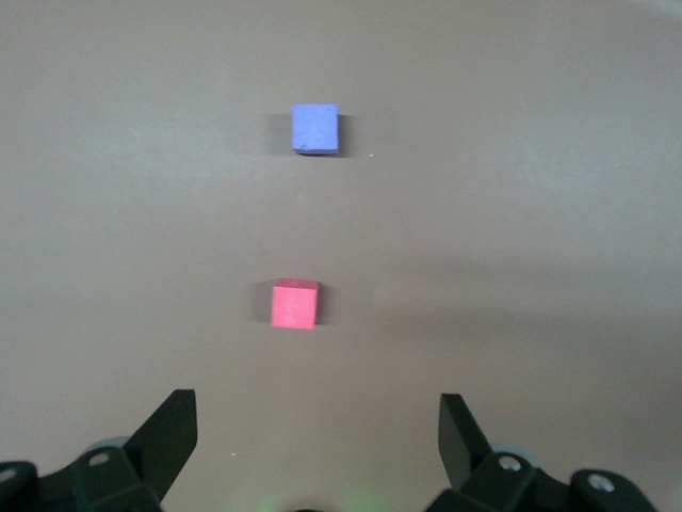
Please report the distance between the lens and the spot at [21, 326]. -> 0.647m, roughly.
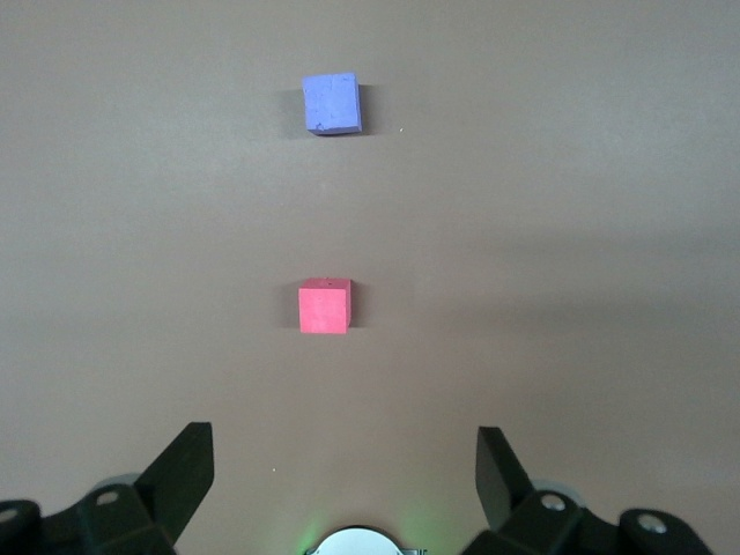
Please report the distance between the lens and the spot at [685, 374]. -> 0.625m, roughly.
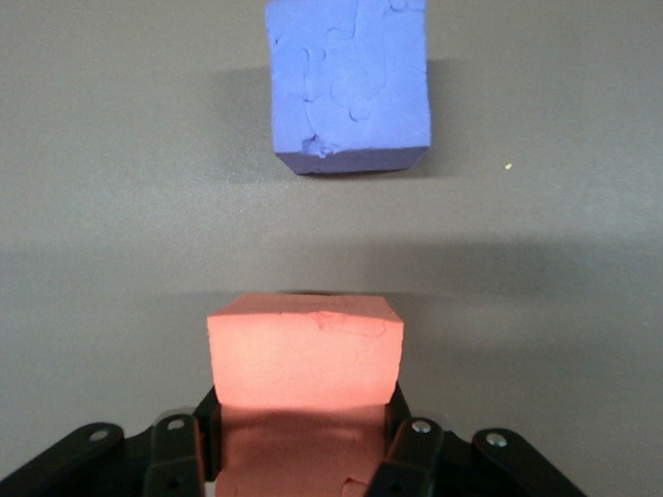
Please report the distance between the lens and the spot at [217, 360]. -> 0.128m, roughly.
